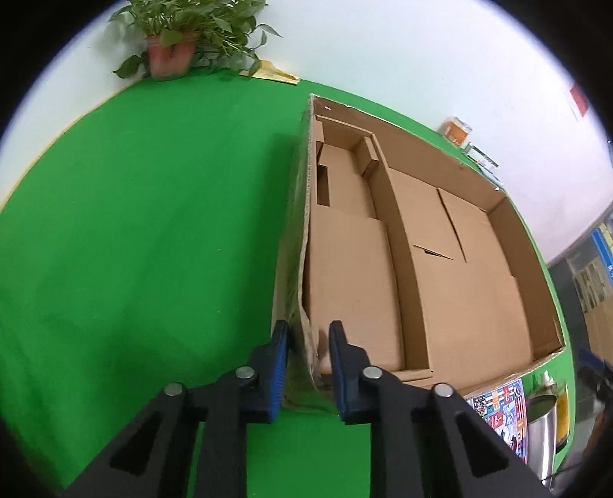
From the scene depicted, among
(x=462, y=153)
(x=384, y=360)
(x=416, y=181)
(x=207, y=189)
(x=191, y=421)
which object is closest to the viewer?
(x=191, y=421)

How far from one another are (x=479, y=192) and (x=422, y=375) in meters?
0.40

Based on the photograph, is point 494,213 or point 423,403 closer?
point 423,403

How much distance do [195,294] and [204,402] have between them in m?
0.14

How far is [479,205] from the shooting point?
14.82 inches

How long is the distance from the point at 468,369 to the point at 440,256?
0.483ft

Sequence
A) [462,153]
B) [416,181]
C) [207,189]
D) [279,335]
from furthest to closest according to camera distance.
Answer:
[462,153] > [416,181] > [207,189] > [279,335]

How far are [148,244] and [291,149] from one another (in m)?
0.25

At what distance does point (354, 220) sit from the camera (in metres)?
0.21

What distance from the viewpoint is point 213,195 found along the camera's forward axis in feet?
0.81

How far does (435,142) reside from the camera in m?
0.61

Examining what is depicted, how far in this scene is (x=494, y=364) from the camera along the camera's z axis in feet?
0.67

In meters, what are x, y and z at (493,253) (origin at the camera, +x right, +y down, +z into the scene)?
(0.337, -0.022, 0.327)

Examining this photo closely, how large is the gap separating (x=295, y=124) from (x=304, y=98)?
0.18 metres

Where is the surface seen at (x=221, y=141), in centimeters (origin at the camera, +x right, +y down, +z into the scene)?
(-12.5, -18.3, 30.3)

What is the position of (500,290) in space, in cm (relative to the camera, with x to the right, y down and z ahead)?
(31.2, 4.1, 28.2)

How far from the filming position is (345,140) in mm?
280

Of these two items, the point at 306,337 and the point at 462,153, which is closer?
the point at 306,337

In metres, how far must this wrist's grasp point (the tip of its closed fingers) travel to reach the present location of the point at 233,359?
0.08

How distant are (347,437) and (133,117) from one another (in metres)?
0.58

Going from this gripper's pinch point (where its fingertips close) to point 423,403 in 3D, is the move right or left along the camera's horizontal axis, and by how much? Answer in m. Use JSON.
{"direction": "right", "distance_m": 0.040}

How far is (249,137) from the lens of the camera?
0.33 metres

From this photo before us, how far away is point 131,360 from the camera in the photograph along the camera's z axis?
0.14m

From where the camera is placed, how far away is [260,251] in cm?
22.8

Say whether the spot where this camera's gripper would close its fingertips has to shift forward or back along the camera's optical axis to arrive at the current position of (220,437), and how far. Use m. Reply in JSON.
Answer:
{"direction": "back", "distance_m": 0.082}

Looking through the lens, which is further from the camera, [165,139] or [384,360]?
[165,139]

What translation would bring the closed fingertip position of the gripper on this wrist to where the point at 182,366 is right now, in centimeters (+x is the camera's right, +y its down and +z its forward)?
(-9.7, 4.5, 2.6)
